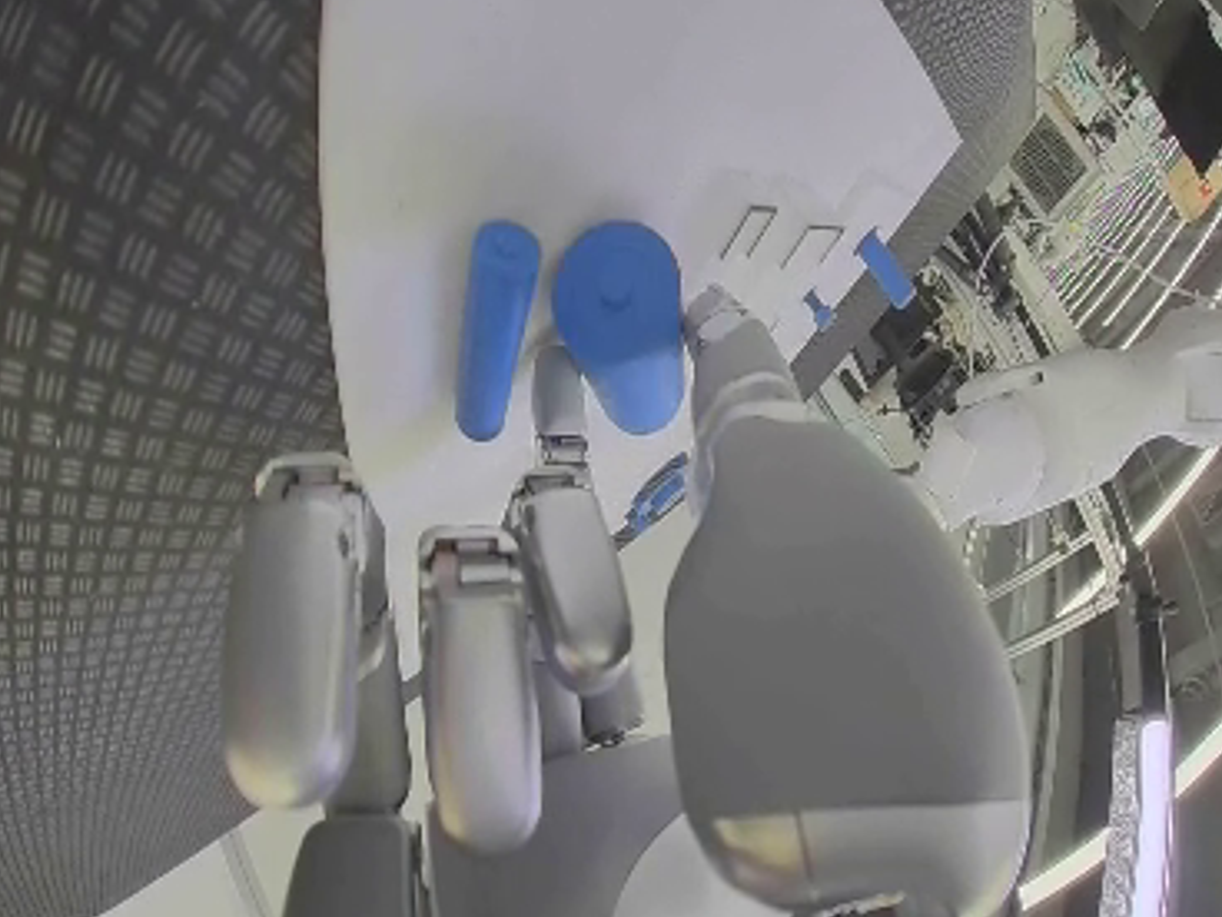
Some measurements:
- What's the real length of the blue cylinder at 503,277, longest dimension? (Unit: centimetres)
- In the real world, the longest dimension of the blue cylinder at 503,277 is about 4.8 cm.
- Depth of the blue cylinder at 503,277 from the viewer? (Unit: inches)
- Measured from the camera, the blue cylinder at 503,277 is 3.2 in away.
